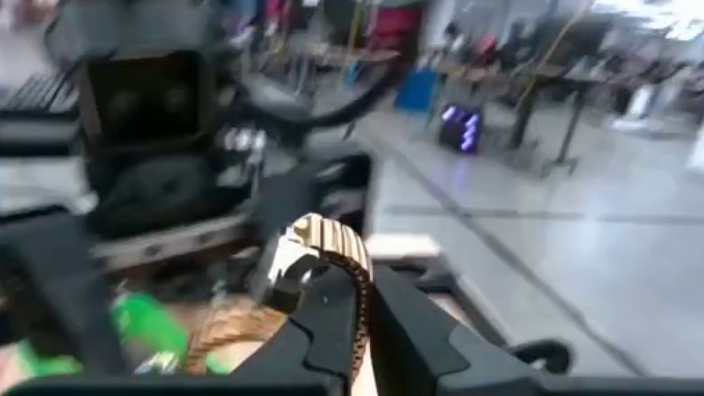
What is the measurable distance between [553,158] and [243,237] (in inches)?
213.20

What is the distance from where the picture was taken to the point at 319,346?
65 mm

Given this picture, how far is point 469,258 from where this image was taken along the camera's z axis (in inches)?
111.33

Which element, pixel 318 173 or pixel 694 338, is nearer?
pixel 318 173

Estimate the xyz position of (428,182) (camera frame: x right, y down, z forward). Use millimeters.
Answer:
(666, -139, 4034)

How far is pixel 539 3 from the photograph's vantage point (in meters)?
4.604

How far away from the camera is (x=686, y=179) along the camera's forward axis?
5.282 meters

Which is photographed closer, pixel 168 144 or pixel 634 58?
pixel 168 144

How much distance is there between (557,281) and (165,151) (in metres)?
2.855

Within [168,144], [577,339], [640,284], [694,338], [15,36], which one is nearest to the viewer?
[168,144]

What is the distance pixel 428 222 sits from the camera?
3.272m

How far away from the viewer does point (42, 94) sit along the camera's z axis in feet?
3.192

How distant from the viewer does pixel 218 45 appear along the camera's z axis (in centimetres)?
17.1

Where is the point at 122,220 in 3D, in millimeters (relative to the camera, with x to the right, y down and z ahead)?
(-88, 9, 166)

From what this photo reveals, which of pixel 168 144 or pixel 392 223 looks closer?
pixel 168 144

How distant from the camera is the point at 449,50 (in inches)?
190.53

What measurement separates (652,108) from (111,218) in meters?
6.326

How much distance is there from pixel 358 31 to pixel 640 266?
3.154 meters

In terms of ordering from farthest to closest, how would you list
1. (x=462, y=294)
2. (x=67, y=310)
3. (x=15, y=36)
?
(x=15, y=36) → (x=462, y=294) → (x=67, y=310)

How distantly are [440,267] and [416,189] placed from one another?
322.7cm

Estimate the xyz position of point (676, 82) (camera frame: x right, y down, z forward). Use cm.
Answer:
(352.7, -125.9, 518.5)

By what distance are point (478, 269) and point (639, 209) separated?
223.6 cm

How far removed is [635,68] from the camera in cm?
499.5
